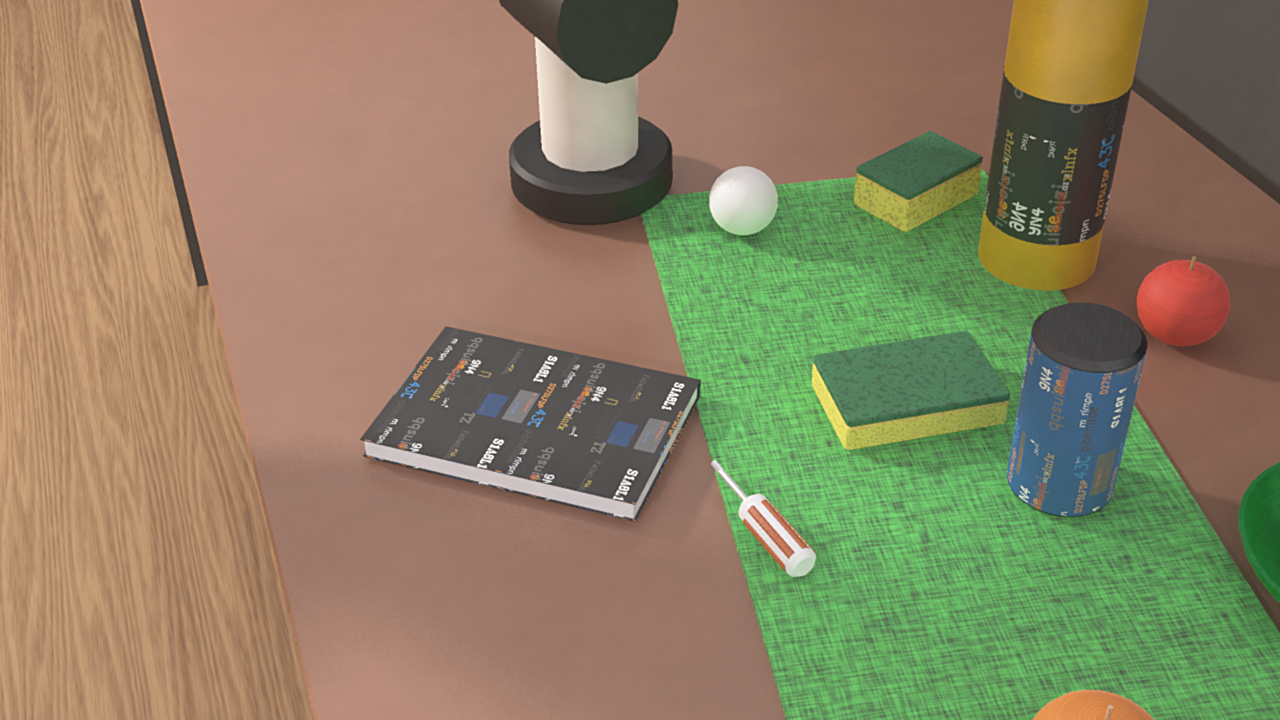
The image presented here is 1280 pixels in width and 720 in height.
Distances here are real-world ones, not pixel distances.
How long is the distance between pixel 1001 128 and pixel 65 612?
1350 millimetres

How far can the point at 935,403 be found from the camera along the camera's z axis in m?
1.00

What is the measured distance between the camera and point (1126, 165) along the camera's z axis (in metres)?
1.29

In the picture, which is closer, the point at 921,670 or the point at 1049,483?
the point at 921,670

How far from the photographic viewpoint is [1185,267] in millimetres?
1073

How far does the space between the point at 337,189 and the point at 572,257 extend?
224 millimetres

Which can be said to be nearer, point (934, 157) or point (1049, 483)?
point (1049, 483)

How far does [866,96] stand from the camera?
139.2 centimetres

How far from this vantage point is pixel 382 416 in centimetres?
102.1

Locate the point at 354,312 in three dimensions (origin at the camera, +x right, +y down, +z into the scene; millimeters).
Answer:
(-211, -35, 1144)

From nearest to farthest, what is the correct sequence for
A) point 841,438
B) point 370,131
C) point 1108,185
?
point 841,438
point 1108,185
point 370,131

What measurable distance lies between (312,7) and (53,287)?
1120 millimetres

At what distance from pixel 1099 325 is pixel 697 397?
10.86 inches

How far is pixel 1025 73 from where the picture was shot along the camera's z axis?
3.475 feet

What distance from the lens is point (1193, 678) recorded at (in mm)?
856

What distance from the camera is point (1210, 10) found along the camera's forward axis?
1358mm

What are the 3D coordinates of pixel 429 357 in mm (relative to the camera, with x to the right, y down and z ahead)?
(-145, -2, 1070)
